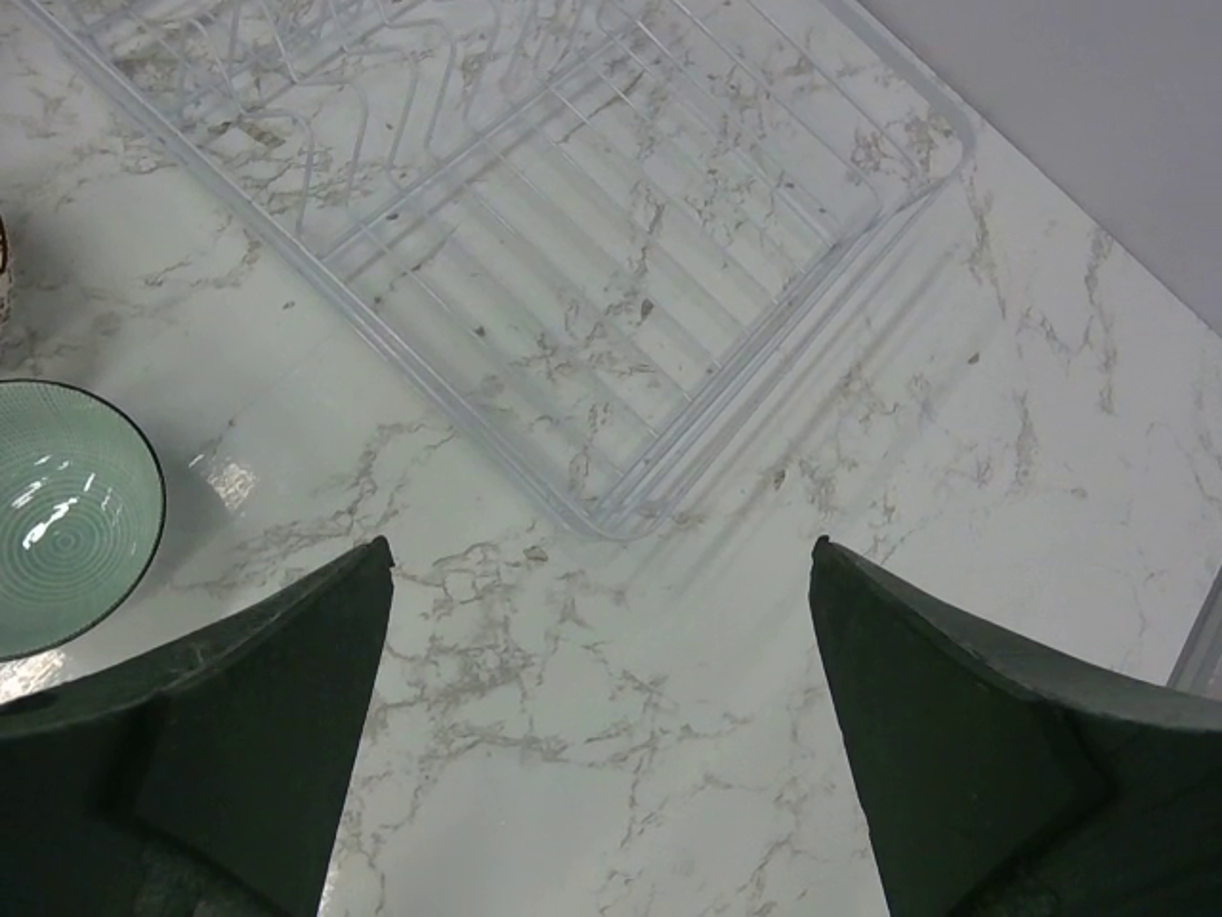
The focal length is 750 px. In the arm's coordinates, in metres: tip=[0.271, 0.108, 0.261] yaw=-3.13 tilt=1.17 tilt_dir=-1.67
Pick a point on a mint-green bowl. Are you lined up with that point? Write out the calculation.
Mint-green bowl: at (83, 482)
Where the gripper would land, going straight down: (484, 640)
Offset right in the image ≈ -0.184 m
Offset up in the image ≈ 0.066 m
Image right, in the arm's axes = (cos(yaw), sin(yaw)) = (cos(-3.13), sin(-3.13)) = (-1.000, -0.012)
Image up, in the arm's axes = (-sin(yaw), cos(yaw)) = (0.012, -1.000)
Move = offset right × image right + offset up × image up = -0.184 × (-1.000, -0.012) + 0.066 × (0.012, -1.000) = (0.185, -0.064) m
Target = tip + move = (0.271, 0.108) + (0.185, -0.064) = (0.456, 0.044) m
Distance to move = √(0.185² + (-0.064)²) = 0.196 m
Lined up (within 0.02 m)? 0.196 ≥ 0.02, so no
